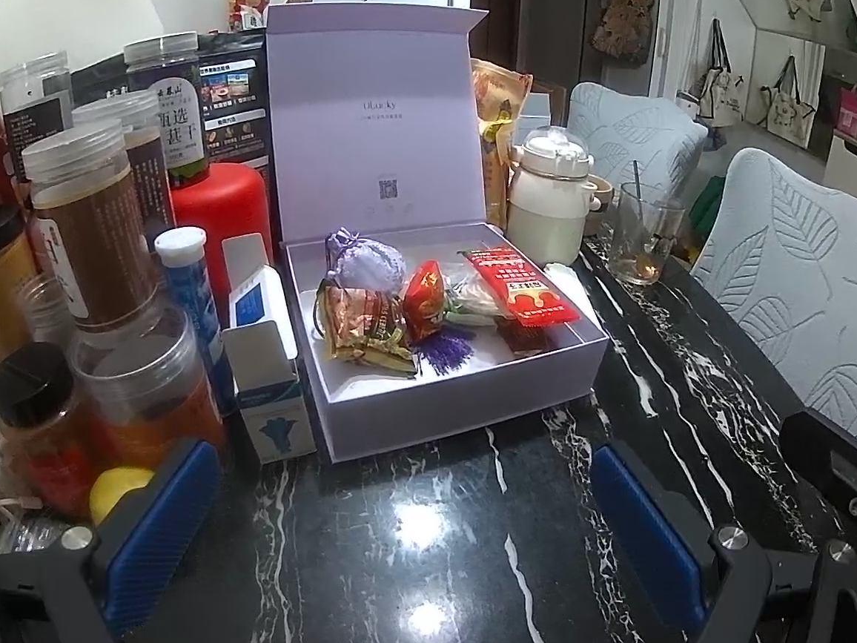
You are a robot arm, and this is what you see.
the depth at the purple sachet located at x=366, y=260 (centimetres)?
39.8 centimetres

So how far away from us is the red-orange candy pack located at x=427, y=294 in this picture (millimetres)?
377 millimetres

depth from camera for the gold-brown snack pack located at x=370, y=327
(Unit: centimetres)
36.5 centimetres

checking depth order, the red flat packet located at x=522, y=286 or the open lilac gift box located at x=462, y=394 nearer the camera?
The open lilac gift box

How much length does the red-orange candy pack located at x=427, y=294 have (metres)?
0.068 metres

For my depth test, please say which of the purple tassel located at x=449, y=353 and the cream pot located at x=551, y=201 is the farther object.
The cream pot

